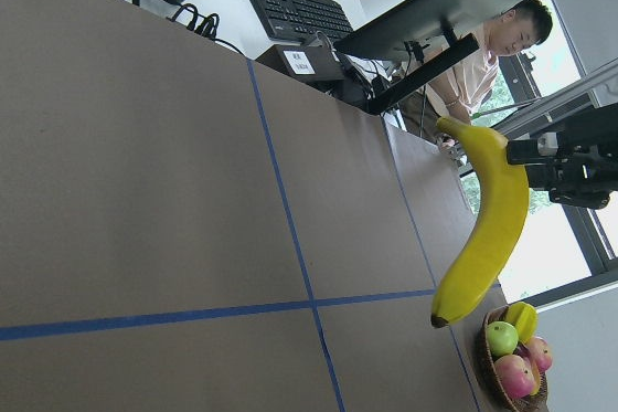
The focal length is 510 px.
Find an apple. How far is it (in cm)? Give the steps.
Position in the image: (501, 334)
Opposite edges: (498, 320), (506, 353)
Apparent size = sqrt((506 - 498)^2 + (353 - 320)^2) = 34 px
Actual size: about 7.1 cm
Depth = focal length * actual size / apparent size = 510 * 7.1 / 34 = 106.5 cm
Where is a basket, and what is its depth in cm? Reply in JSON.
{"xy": [523, 407], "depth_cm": 106.3}
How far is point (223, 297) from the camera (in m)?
0.567
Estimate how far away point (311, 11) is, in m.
1.289
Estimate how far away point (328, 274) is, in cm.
74.4
